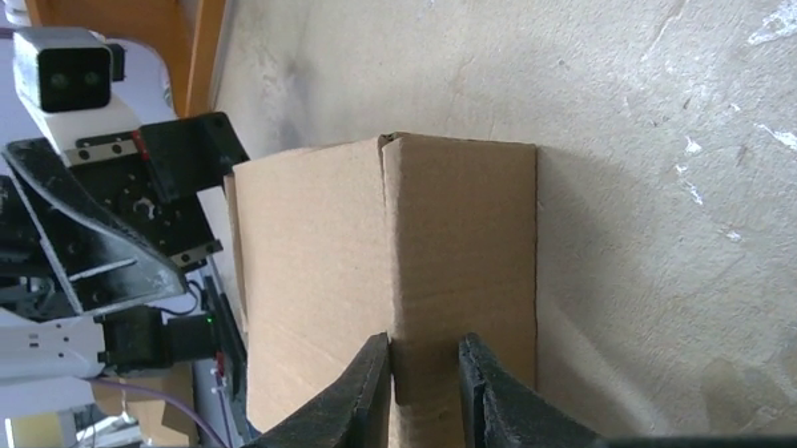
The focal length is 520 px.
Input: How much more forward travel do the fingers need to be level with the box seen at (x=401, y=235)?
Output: ~1.2cm.
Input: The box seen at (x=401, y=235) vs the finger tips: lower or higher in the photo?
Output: Higher.
